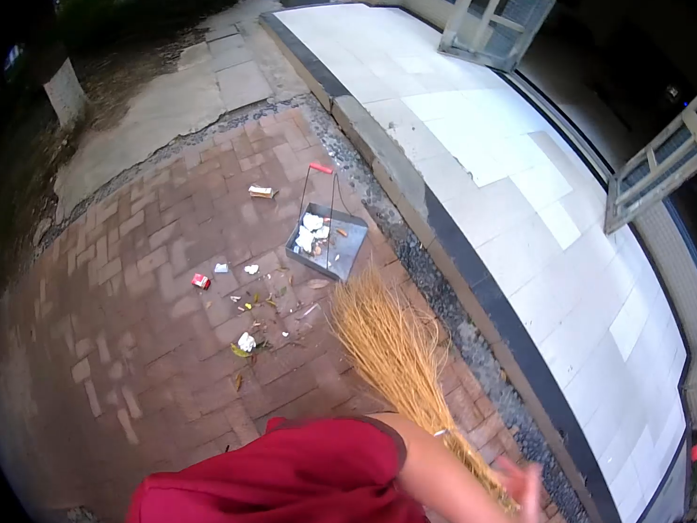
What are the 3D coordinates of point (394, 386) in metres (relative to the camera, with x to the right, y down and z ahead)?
(0.087, 0.255, 0.547)

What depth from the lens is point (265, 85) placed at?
1.945 meters

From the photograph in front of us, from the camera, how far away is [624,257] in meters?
1.428

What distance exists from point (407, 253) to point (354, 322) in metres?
0.735

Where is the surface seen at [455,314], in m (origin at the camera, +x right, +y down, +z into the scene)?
(0.519, 0.263, 1.332)

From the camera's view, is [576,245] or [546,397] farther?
[576,245]

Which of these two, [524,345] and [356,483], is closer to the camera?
[356,483]

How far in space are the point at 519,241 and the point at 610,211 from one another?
3.463ft

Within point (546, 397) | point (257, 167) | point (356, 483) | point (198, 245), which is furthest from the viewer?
point (257, 167)

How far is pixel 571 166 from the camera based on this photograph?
1663 millimetres

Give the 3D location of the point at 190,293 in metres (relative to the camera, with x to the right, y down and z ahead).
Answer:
(-0.782, 0.148, 1.267)

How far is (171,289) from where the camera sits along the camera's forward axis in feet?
4.219

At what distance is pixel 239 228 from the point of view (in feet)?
4.638

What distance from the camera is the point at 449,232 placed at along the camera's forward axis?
135.5 cm

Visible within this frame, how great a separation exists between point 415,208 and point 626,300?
1634 millimetres

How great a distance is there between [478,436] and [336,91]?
2.183 m

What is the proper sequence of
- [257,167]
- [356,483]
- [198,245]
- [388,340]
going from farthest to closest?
[257,167] > [198,245] > [388,340] > [356,483]

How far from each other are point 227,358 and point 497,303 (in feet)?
4.189

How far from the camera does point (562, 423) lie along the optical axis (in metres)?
0.991

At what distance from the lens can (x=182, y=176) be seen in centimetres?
151.1

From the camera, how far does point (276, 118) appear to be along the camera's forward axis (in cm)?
178.0

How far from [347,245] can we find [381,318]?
2.277 feet

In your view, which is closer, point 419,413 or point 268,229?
point 419,413
